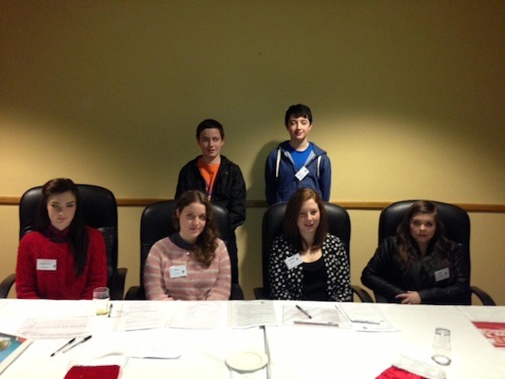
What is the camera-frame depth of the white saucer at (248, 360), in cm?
123.1
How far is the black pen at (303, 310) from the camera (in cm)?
160.3
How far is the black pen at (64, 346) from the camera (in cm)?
131.2
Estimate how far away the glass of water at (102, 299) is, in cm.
158.4
